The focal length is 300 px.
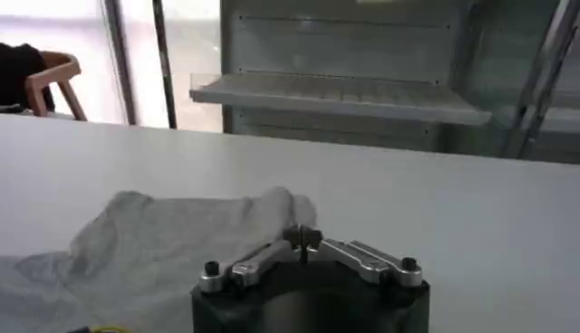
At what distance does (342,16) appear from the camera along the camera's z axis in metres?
1.123

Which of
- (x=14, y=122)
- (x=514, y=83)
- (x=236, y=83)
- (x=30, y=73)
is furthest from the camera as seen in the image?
(x=30, y=73)

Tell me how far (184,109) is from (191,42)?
28.4cm

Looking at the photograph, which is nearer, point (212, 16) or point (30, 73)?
point (212, 16)

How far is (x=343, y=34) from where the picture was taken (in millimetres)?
1150

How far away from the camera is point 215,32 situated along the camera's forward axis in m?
1.240

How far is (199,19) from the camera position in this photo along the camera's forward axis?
4.070 feet

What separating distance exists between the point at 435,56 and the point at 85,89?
1.851 metres

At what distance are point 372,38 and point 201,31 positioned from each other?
2.319 ft

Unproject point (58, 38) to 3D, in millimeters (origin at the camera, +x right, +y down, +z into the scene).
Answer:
(-1284, -730, 1622)

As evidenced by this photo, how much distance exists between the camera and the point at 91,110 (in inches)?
70.50

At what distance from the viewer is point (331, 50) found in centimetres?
118.2

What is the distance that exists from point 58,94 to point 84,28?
1.374ft

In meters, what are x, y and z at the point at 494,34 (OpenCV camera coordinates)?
(0.590, -0.403, 0.872)

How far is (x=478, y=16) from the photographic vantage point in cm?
98.6

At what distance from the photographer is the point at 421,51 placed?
1.130 m

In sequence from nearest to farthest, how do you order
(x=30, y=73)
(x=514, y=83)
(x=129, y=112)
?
(x=514, y=83), (x=30, y=73), (x=129, y=112)

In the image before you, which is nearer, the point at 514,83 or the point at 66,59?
the point at 514,83

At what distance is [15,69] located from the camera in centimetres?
140.5

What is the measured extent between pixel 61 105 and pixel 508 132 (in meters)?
2.151

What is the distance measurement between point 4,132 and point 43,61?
146.4 centimetres

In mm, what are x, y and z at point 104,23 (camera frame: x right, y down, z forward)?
(-970, -766, 1525)

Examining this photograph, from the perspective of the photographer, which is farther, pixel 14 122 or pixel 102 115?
pixel 102 115
